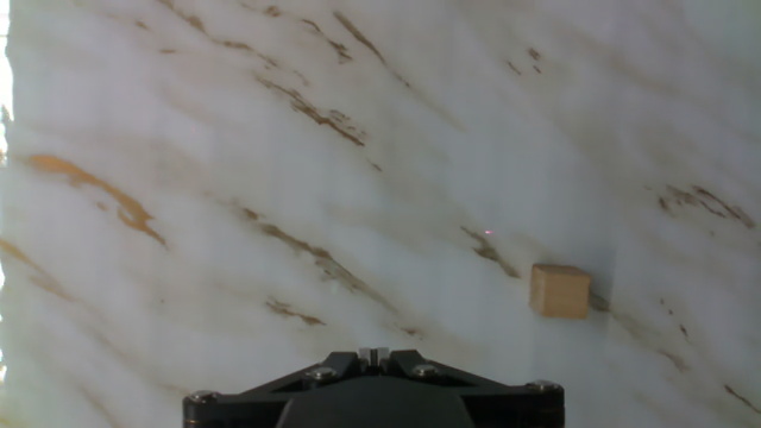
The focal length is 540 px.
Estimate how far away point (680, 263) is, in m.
0.396
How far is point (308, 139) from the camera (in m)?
0.382
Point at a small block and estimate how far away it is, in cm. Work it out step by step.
Position in the image: (561, 283)
Opposite edges: (530, 289), (587, 293)
Size in pixels = √((587 - 530)² + (293 - 289)²) = 57 px
Physical size ≈ 3.8 cm
Depth = focal length · physical size / size in pixels = 540 · 3.8 / 57 = 36.0 cm
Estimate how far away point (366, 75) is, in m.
0.379
